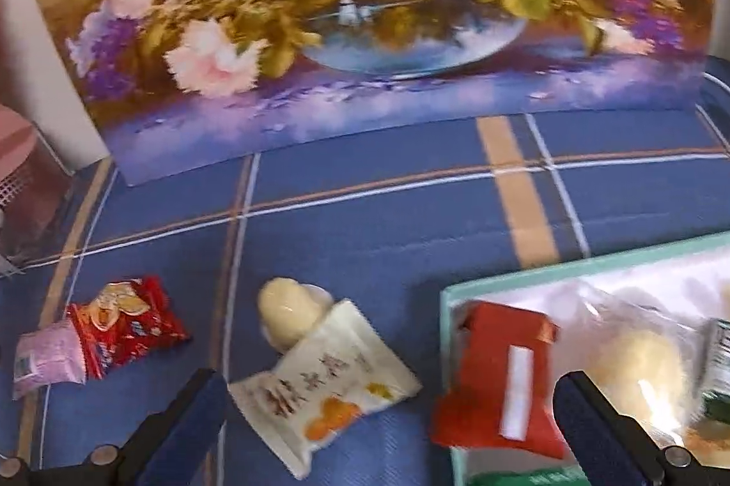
Filling the blank in 'the red packet at pixel <499, 391> is to the ___ of the pale jelly cup at pixel <288, 303>', which word makes it false, right or left?

left

To push the red packet at pixel <499, 391> away from the pale jelly cup at pixel <288, 303>, should I put my hand on the left or right side of the red packet at pixel <499, 391>, as seen from the camera?

left

Would taping a card over the right half of the image leave the red bag at pixel <128, 321> mostly uncovered?

yes

